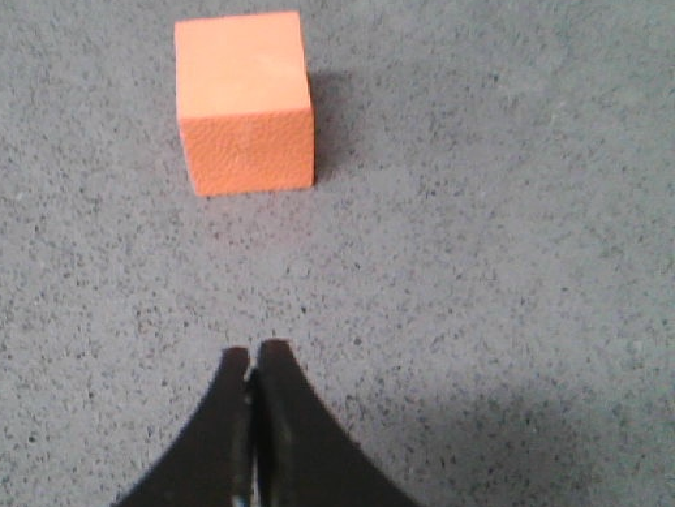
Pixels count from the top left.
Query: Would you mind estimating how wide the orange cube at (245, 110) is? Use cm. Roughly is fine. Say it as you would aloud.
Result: Six centimetres
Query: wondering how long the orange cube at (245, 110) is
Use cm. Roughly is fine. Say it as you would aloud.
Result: Eight centimetres
